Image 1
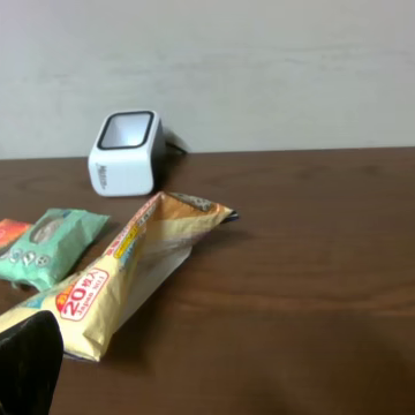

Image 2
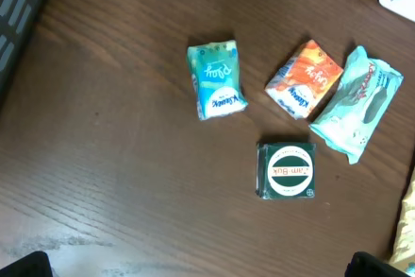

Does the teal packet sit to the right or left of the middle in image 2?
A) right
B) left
A)
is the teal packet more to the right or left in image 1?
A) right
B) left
B)
